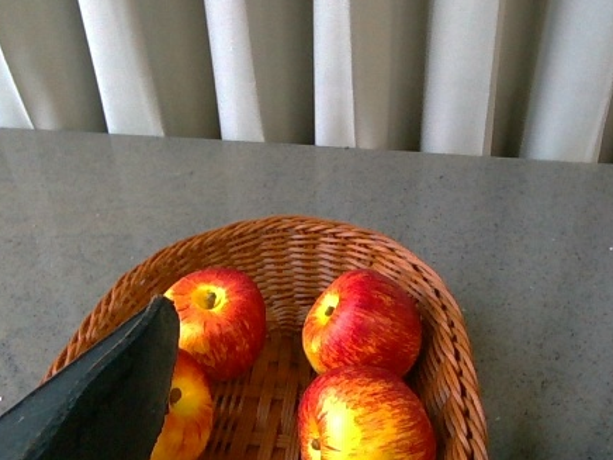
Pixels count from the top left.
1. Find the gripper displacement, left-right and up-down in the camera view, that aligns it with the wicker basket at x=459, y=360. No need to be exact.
right by 5 centimetres, then down by 17 centimetres
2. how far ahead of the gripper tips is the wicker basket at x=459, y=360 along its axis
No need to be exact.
around 15 centimetres
